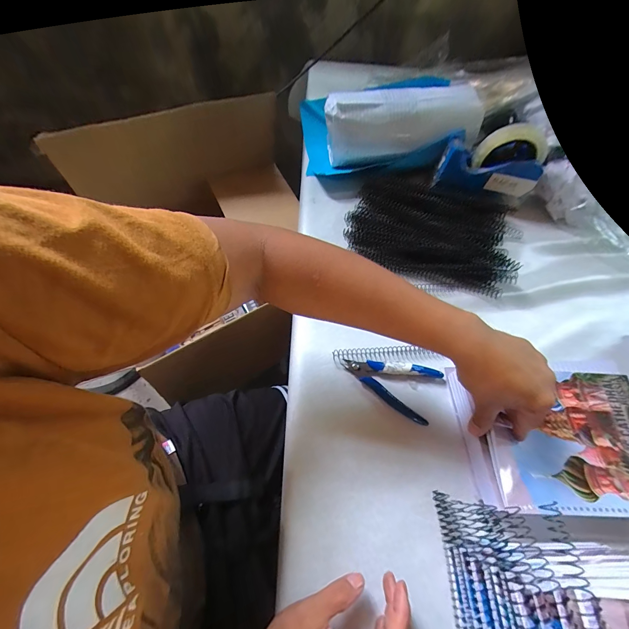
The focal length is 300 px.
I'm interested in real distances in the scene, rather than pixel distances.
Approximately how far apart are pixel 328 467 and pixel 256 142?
1.987ft

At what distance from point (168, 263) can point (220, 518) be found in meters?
0.362

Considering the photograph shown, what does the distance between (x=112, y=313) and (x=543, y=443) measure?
0.415 meters

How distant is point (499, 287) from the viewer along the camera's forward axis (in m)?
0.444

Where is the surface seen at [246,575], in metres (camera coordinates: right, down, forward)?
(-0.086, 0.327, 0.373)

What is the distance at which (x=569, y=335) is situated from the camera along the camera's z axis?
1.398 ft

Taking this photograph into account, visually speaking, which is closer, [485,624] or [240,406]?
[485,624]

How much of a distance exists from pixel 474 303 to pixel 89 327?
0.450 metres

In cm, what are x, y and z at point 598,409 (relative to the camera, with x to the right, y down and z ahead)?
(32.7, 11.0, 34.2)

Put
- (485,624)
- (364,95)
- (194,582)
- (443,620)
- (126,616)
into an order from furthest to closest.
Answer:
(364,95), (194,582), (443,620), (485,624), (126,616)

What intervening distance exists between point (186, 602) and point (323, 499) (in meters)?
0.187

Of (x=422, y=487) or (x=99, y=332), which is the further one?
(x=422, y=487)

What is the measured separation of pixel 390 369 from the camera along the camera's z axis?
0.372 metres

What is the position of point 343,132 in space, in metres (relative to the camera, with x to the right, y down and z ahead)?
(0.047, -0.295, 0.482)

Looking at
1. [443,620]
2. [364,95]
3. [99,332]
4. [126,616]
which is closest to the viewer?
[99,332]

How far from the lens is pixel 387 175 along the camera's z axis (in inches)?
20.17

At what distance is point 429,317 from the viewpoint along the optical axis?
24.5cm

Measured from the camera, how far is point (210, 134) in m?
0.582

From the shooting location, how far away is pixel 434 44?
2.005ft

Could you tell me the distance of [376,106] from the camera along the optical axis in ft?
1.528

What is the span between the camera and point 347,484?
0.322 metres

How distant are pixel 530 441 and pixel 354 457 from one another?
18.9cm

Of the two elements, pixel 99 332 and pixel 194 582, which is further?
pixel 194 582
